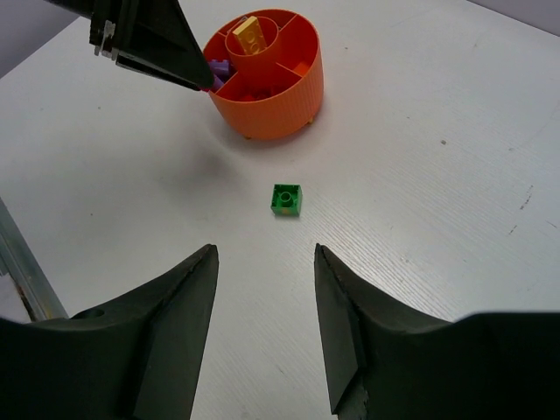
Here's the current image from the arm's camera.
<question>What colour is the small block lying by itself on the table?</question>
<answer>The block is green.</answer>
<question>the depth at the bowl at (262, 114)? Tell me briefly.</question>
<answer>Approximately 397 mm.</answer>
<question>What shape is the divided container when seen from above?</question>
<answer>Round</answer>
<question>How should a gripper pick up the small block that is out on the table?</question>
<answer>Grip it gently by two opposite sides</answer>
